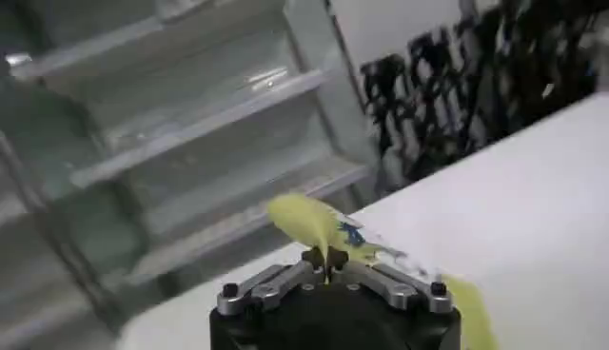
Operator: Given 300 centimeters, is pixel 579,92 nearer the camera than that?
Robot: yep
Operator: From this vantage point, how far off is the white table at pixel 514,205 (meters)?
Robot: Estimated at 0.482 meters.
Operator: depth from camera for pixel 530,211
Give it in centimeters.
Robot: It's 45.3 centimeters away.
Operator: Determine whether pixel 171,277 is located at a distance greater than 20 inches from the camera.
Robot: yep
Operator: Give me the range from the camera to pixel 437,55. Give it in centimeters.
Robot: Looks like 130.4 centimeters.
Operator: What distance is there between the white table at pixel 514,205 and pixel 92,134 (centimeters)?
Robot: roughly 142.9 centimeters
